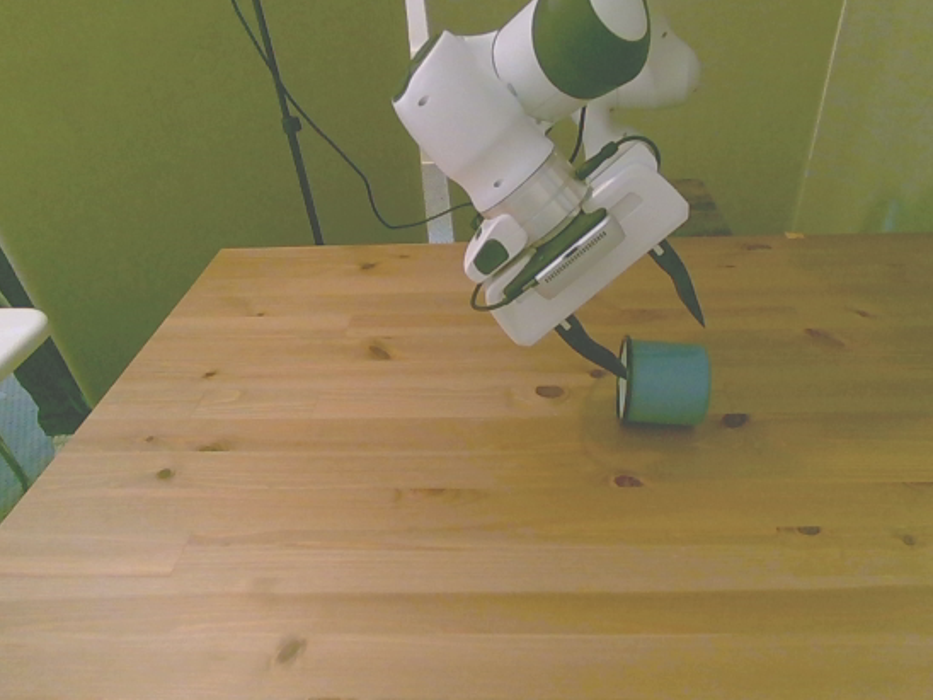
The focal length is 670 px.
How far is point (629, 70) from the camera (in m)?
0.520
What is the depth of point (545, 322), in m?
0.610
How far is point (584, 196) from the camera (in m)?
0.574
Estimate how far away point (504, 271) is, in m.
0.582
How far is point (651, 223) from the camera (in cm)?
58.1
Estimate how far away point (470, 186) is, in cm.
55.6
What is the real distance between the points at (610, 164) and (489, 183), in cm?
11.0
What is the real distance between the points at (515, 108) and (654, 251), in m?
0.178
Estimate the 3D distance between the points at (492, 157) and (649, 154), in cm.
14.0
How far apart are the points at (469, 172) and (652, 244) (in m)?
0.177
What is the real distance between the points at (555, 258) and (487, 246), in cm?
6.5
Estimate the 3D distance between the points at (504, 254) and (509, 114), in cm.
11.6
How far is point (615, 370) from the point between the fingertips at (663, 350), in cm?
5.1
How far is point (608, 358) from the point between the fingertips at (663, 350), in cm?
5.6
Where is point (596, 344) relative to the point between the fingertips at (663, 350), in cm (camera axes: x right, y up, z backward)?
-6.6, 0.6, 1.6
